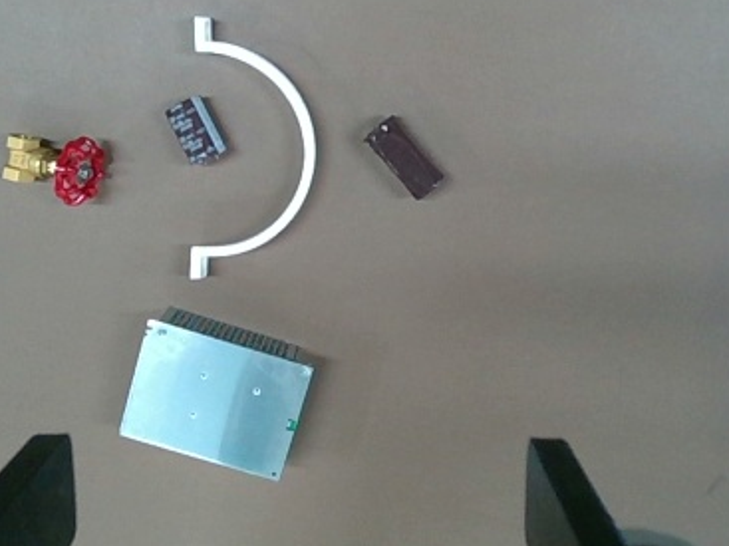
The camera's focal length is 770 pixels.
Question: How far away is the red valve from the hand's fingertips, in inches? Leave out the unit.
Answer: 17.7

Question: Give me the range from the camera to the dark brown electrolytic capacitor at <388, 139>. I need it in inches. Leave out the unit.
Answer: 22.8

Question: Find how much the dark brown electrolytic capacitor at <388, 139> is above or below the end effector axis, per the wrist camera. I need it in inches. Leave out the unit. Use signs: + is down.
Answer: -2.5

Question: What left-right shift would put the TCP in line with the dark brown electrolytic capacitor at <388, 139>, in inches? Leave out the unit. Count right as positive.
Answer: +1.6

